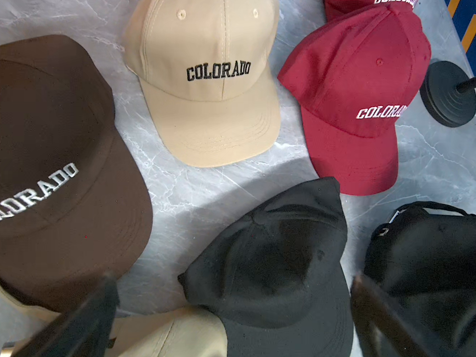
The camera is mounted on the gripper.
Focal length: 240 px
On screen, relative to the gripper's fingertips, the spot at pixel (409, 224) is higher.
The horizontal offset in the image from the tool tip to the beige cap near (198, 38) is 0.037 m to the left.
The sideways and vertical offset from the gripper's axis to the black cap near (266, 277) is 0.028 m to the right and 0.111 m down.
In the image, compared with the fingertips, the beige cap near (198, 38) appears higher.
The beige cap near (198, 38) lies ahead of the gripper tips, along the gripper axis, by 0.206 m.
